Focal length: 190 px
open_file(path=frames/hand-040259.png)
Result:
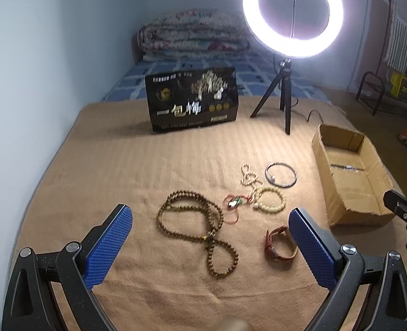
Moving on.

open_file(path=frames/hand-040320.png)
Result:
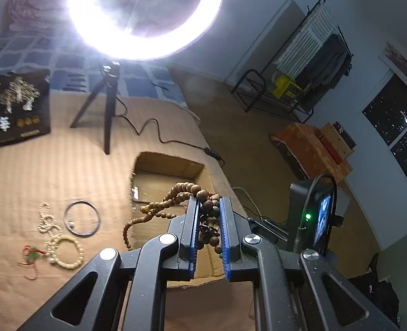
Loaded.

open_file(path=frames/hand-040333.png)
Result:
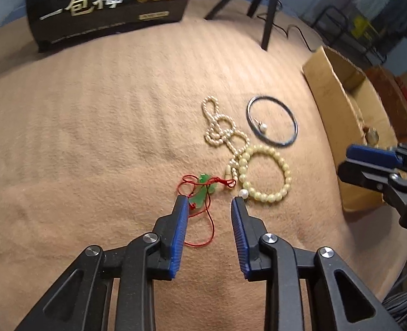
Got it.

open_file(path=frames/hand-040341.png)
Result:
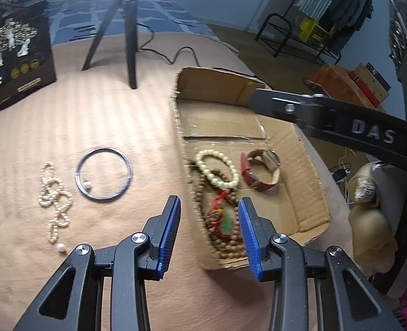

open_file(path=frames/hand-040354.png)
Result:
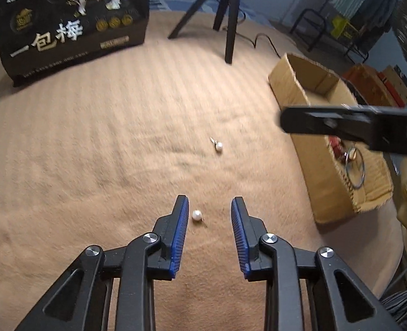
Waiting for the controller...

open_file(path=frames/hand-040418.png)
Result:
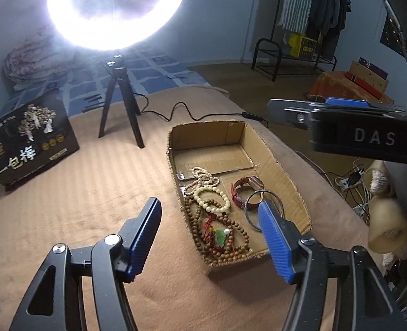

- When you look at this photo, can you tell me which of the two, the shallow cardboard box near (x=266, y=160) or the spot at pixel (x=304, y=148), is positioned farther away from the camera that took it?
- The spot at pixel (x=304, y=148).
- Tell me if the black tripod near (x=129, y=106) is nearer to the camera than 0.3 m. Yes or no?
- No.
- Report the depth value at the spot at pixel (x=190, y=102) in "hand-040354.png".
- 0.233 m.
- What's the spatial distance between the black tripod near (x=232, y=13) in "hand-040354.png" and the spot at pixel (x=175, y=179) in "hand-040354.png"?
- 0.282 m.
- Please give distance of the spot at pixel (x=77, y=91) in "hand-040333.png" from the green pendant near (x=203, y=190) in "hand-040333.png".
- 0.167 m.
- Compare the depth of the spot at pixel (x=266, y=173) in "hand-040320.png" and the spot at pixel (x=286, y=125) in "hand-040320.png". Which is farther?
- The spot at pixel (x=286, y=125) in "hand-040320.png".
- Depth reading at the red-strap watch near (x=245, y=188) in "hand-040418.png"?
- 0.350 m.
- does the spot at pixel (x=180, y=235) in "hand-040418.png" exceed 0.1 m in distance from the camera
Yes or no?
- Yes.
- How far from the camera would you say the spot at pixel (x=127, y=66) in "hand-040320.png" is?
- 0.713 m.
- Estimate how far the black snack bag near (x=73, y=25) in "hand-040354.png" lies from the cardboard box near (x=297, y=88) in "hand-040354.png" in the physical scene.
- 0.320 m.
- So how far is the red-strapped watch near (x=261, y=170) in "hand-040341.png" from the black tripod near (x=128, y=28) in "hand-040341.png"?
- 0.310 m.
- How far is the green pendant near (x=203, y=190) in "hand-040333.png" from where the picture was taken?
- 0.159 m.
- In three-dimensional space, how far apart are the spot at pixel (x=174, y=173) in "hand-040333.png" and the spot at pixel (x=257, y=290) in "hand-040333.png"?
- 0.131 m.
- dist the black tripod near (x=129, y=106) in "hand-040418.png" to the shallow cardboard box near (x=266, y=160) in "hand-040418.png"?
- 0.299 m.
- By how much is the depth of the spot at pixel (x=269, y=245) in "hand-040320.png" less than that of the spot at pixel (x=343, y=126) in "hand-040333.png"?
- 0.122 m.
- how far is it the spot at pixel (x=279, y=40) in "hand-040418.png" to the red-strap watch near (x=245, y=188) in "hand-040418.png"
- 2.376 m.
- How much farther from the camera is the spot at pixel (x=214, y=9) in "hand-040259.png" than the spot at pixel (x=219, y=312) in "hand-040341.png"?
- 0.731 m.
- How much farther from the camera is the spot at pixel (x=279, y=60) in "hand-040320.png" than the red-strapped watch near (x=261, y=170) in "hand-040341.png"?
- 1.318 m.
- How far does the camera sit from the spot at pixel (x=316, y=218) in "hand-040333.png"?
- 0.183 m.
